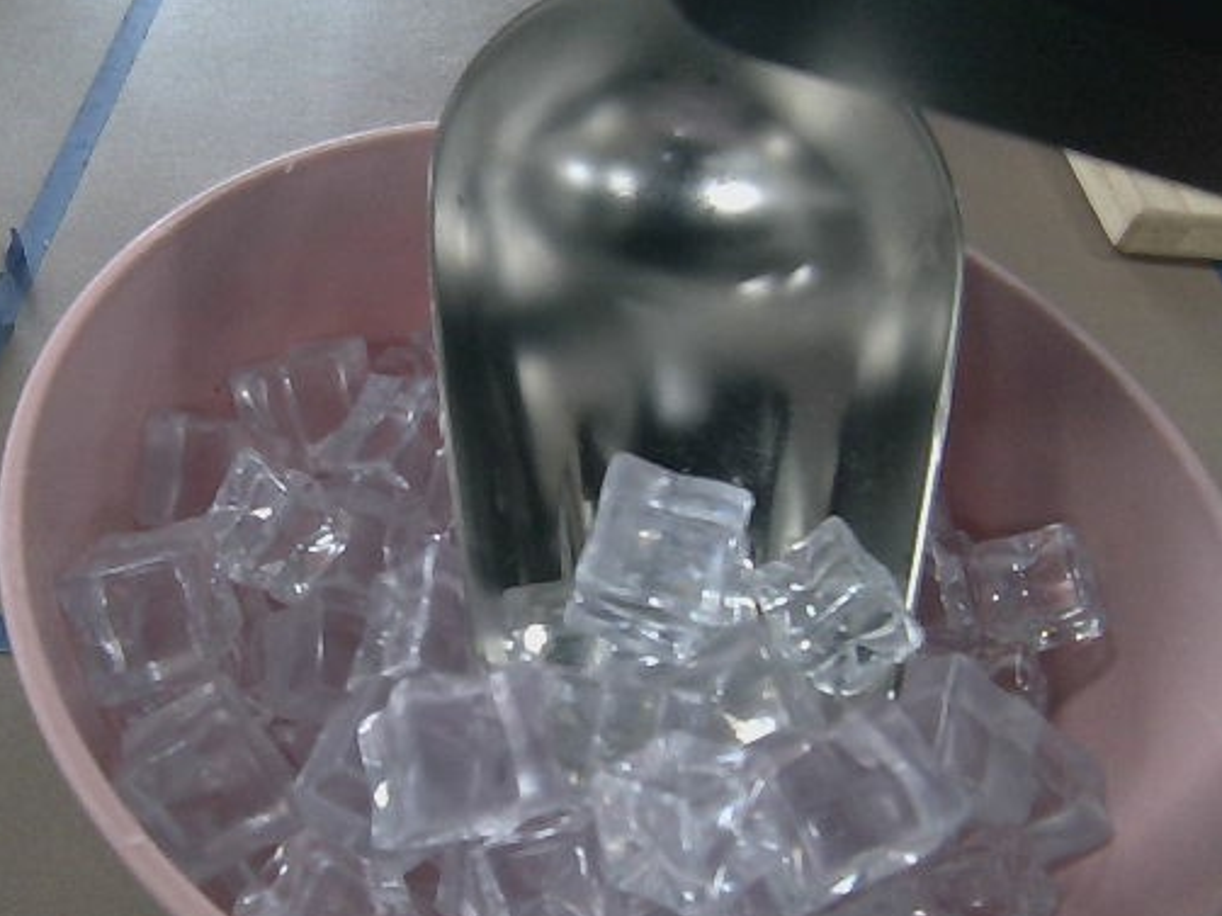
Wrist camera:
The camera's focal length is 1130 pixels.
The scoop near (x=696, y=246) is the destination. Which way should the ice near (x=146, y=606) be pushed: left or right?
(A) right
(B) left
A
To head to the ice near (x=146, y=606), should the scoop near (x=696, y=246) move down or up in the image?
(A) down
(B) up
A
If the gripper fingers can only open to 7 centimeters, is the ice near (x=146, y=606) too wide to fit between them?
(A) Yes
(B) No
B
